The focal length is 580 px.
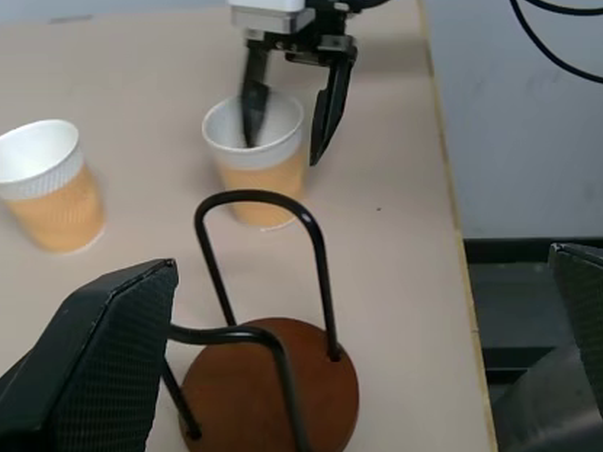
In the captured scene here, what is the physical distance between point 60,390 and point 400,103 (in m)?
0.46

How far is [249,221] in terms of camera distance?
41.0 cm

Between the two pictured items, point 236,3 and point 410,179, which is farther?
point 410,179

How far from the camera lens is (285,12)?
1.068 feet

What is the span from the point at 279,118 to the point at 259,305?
0.448ft

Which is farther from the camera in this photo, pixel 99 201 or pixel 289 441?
pixel 99 201

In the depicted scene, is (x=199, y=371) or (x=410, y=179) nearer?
(x=199, y=371)

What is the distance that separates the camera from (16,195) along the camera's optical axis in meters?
0.38

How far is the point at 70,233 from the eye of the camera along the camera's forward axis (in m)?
0.41

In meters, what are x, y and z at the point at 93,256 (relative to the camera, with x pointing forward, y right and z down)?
(0.405, -0.147, 0.022)

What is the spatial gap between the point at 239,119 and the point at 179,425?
0.690ft

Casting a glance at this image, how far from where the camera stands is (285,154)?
396 millimetres

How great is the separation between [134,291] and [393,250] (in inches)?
12.31

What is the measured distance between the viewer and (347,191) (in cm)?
42.8

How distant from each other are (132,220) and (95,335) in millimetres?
367

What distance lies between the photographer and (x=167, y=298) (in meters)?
0.10

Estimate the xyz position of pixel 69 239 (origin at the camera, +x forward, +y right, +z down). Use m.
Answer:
(0.407, -0.166, 0.009)

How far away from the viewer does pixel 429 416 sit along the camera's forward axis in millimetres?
308

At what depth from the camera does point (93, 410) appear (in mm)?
69

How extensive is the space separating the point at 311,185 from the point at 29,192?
0.20m

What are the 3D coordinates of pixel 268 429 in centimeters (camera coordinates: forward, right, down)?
(30.4, -1.8, 10.7)
